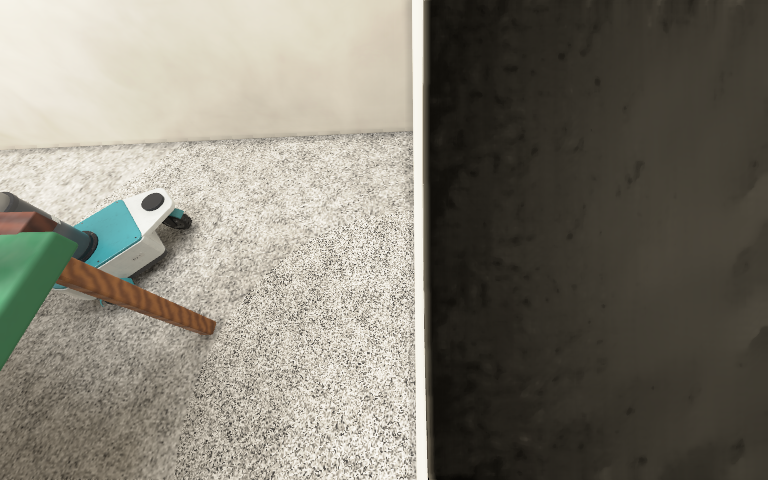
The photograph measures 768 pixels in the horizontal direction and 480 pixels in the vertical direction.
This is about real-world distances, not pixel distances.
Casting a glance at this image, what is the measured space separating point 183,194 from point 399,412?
5.323ft

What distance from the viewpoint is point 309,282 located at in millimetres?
1359

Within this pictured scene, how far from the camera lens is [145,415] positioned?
1.144 metres

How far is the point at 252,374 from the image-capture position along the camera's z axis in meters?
1.183

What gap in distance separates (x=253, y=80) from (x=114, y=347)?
1.408 meters

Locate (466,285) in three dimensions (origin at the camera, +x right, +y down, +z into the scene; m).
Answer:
(0.065, 0.036, 0.234)

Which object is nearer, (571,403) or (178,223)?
(571,403)

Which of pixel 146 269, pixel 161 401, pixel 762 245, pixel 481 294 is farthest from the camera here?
pixel 146 269

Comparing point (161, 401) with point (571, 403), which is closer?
point (571, 403)

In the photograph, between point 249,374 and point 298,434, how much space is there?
304 millimetres

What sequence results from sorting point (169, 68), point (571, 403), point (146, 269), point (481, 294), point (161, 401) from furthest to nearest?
point (169, 68)
point (146, 269)
point (161, 401)
point (481, 294)
point (571, 403)

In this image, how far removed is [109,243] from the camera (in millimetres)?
1298

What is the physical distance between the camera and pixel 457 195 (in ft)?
0.909

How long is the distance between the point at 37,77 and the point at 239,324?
5.748 feet

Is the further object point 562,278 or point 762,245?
point 562,278

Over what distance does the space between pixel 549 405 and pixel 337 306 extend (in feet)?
4.095

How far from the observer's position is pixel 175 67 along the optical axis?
4.926ft

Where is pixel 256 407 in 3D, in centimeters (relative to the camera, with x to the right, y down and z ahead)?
(-48.1, 63.2, 112.3)

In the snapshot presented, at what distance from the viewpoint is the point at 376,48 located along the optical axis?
4.535 feet

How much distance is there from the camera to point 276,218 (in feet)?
5.113

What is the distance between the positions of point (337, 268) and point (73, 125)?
197.1 centimetres

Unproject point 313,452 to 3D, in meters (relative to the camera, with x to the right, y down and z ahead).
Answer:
(-0.245, 0.740, 1.036)

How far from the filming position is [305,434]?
106.5 centimetres
